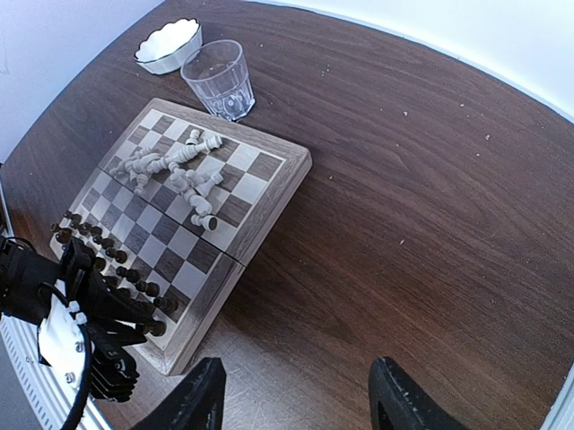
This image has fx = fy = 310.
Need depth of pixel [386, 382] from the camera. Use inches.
3 in
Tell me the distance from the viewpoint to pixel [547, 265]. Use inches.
10 in
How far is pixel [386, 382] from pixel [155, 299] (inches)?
11 in
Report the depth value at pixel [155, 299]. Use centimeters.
29 cm
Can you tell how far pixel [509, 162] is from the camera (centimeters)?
31 cm
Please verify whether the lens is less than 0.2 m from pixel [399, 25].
no
